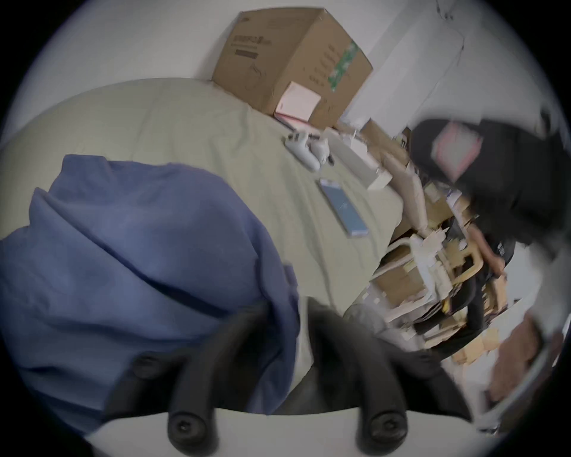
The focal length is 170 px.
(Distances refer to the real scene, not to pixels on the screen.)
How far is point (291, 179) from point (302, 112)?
0.540m

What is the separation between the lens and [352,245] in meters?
0.286

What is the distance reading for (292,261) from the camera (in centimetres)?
19.9

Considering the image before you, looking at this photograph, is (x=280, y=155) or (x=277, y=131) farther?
(x=277, y=131)

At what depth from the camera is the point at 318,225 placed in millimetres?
266

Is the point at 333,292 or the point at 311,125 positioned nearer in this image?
the point at 333,292

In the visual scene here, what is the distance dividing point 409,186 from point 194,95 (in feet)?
3.204

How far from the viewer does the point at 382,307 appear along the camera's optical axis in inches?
33.14

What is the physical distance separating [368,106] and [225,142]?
95.53 inches

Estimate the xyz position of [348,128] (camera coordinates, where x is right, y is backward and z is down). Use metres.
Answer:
(0.442, -1.003, -0.711)

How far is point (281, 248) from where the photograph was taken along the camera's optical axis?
0.201 metres

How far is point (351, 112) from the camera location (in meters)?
1.711

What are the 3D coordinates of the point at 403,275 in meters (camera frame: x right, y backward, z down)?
(0.684, -0.813, 0.266)

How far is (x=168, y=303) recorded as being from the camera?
4.05 inches

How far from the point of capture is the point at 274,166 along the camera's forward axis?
0.313 meters

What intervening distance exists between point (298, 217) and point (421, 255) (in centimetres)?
55.2

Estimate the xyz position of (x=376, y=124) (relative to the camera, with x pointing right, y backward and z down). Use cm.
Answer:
(78.5, -115.3, -91.6)

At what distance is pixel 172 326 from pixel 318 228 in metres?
0.229

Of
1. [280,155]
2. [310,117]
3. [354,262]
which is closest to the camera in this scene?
[354,262]

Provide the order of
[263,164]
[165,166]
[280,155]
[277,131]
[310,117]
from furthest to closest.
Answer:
[310,117]
[277,131]
[280,155]
[263,164]
[165,166]

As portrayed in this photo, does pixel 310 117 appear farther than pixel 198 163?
Yes

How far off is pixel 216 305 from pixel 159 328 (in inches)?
2.06

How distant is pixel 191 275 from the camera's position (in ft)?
0.394
